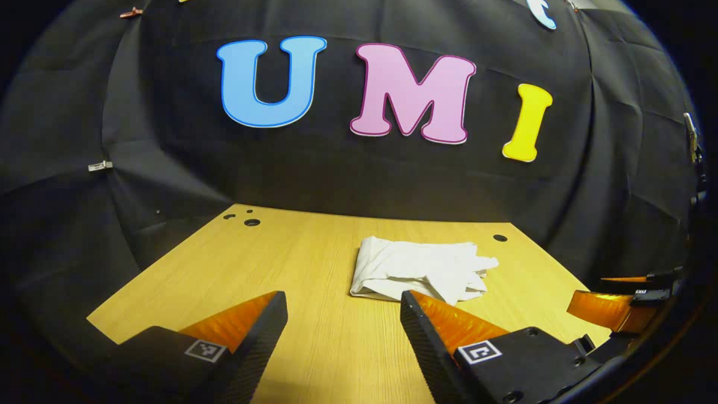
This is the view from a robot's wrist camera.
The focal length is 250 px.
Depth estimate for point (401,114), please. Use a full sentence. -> From where the picture was taken, point (401,114) is about 61.5 centimeters away.
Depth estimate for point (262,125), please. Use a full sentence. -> From where the picture was taken, point (262,125) is about 62.5 centimeters away.
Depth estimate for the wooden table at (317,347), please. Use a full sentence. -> From where the picture was taken, the wooden table at (317,347) is about 32.9 centimeters away.
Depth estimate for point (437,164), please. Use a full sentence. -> From where the picture was taken, point (437,164) is about 69.5 centimeters away.
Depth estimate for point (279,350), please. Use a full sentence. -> From where the picture was taken, point (279,350) is about 30.8 centimeters away.
